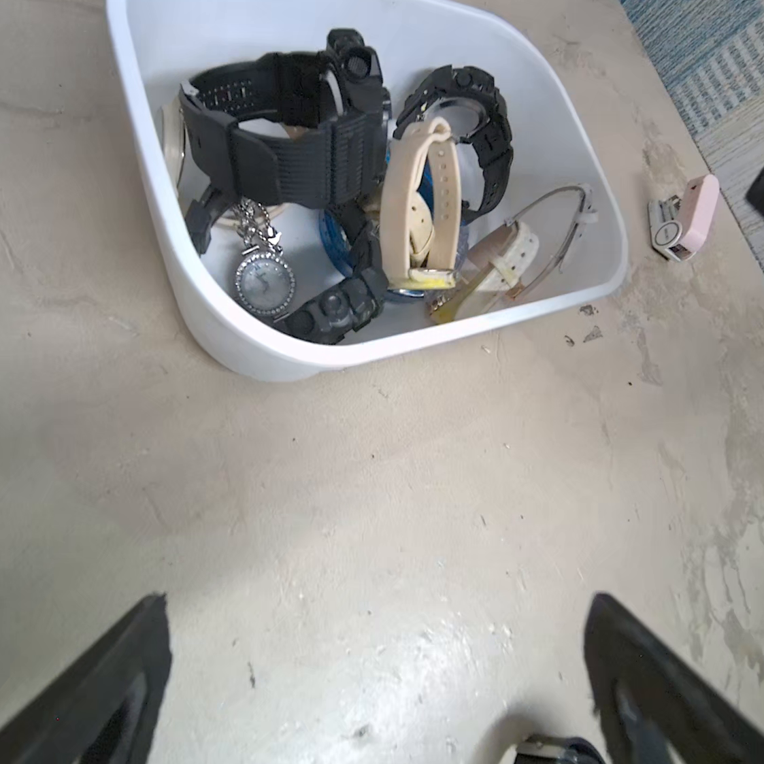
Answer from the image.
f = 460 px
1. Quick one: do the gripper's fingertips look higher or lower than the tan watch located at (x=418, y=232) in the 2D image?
In the 2D image, the gripper's fingertips appear lower than the tan watch located at (x=418, y=232).
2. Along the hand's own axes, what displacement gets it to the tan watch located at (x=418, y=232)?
The TCP reaches the tan watch located at (x=418, y=232) after a tool-frame translation of 16 mm right, 45 mm up and 129 mm forward.
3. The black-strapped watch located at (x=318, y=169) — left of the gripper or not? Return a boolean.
true
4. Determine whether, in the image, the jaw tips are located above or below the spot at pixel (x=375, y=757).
The jaw tips appear above the spot at pixel (x=375, y=757) in the image.
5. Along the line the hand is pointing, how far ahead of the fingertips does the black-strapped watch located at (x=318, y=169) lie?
The gripper's remaining advance to be level with the black-strapped watch located at (x=318, y=169) is 103 mm.
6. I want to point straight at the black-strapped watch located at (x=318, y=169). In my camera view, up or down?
To aim directly at the black-strapped watch located at (x=318, y=169), the end effector must shift, in its own camera frame, up.
